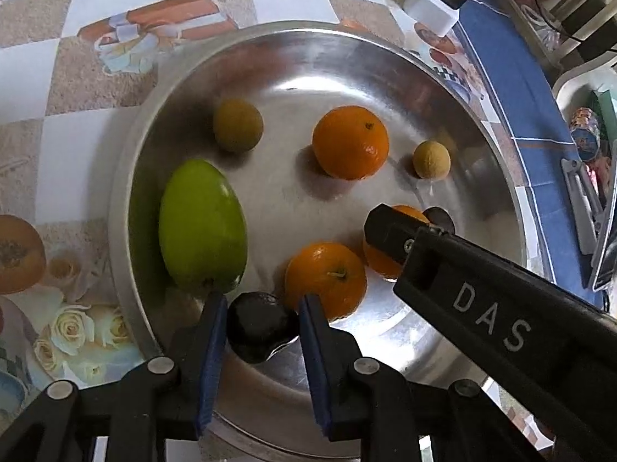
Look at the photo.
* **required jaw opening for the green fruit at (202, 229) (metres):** 0.035
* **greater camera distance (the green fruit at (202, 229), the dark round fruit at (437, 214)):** dark round fruit
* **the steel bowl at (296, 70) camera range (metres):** 0.186
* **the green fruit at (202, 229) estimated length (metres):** 0.056
